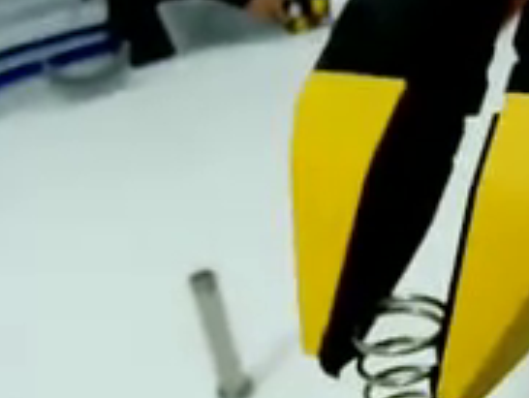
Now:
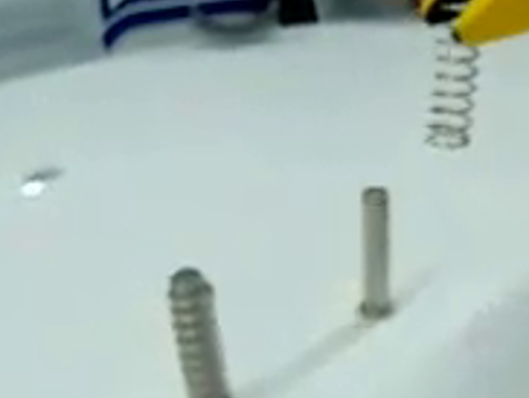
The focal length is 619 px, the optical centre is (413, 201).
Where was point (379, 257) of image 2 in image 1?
[221, 341]
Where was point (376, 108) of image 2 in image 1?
[230, 147]
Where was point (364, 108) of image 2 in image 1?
[218, 149]
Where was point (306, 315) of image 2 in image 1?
out of view
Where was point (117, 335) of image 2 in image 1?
out of view
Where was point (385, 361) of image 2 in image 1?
out of view
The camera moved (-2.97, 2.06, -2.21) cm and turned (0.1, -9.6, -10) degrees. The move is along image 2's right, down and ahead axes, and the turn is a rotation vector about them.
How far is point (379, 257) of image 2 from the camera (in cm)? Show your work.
Match in image 1: (221, 341)
Lens distortion: too large to triangulate
Depth: about 26.2 cm
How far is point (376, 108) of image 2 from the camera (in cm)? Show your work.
Match in image 1: (230, 147)
Lens distortion: too large to triangulate
Depth: about 62.8 cm
